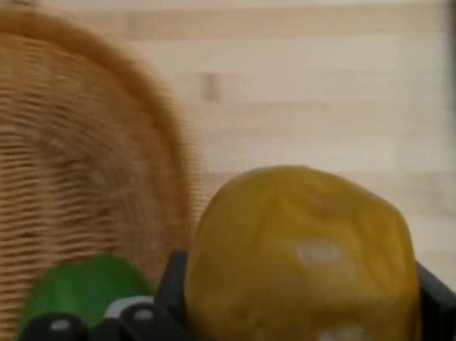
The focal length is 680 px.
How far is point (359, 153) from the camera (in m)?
0.412
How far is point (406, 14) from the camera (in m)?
0.453
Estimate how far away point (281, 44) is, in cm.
45.1
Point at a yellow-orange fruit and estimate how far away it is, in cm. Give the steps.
Location: (301, 275)
Edges: (185, 276), (418, 276)
Size in pixels = 418 − 185 = 233 px
Real size ≈ 4.9 cm
Depth = focal length × real size ÷ size in pixels = 680 × 4.9 ÷ 233 = 14.3 cm
